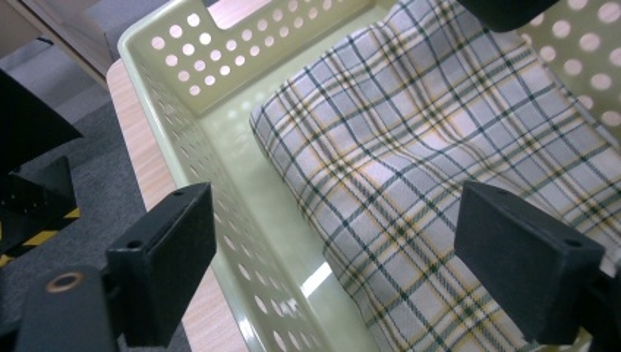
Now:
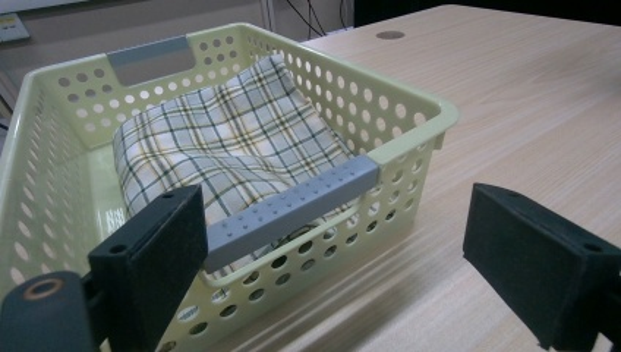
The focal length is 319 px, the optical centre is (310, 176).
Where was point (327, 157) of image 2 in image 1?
[557, 131]
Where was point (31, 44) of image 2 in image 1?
out of view
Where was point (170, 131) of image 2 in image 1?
[342, 121]
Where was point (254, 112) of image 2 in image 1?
[438, 67]
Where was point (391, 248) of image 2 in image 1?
out of view
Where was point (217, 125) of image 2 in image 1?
[392, 96]
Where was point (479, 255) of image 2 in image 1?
on the gripper
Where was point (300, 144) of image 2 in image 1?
[512, 112]
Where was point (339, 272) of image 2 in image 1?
hidden
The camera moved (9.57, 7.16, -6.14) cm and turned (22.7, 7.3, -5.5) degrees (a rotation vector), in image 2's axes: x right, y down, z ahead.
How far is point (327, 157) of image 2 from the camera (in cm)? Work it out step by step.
In image 1: (557, 131)
Lens distortion: small
Without the rotation = (557, 131) rotated by (-22.7, -7.3, 5.5) degrees = (502, 279)
Disparity in x = 502 - 327 = 175 px
Pixels from centre = 502 - 310 = 192 px
Depth = (focal length * move right - pixels from centre * move ahead) / disparity = (319 * 9.57 - 192 * (-6.14)) / 175 = (3052.83 - (-1178.88)) / 175 = 4231.71 / 175 = 24.2 cm
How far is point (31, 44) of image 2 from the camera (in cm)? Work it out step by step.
In image 1: out of view, so can't triangulate
Depth ≈ 123.8 cm
